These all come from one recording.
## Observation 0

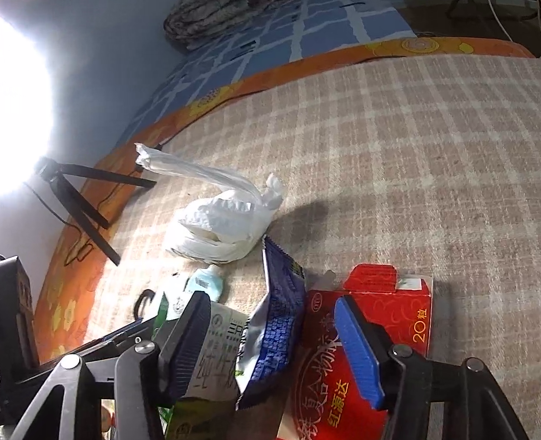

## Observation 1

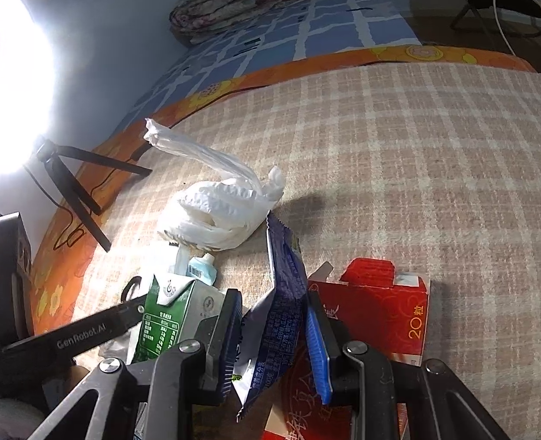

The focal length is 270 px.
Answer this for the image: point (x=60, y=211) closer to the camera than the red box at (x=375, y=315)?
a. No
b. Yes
a.
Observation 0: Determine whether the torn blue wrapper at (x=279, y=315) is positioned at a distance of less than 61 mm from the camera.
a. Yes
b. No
b.
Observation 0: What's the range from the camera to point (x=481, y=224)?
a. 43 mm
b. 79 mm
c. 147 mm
c.
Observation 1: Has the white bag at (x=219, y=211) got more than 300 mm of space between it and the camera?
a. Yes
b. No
b.
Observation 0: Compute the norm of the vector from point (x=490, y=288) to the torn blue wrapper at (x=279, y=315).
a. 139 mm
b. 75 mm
a.
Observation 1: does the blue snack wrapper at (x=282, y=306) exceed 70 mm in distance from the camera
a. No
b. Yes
b.
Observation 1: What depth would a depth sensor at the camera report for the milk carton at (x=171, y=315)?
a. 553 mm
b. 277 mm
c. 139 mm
c.
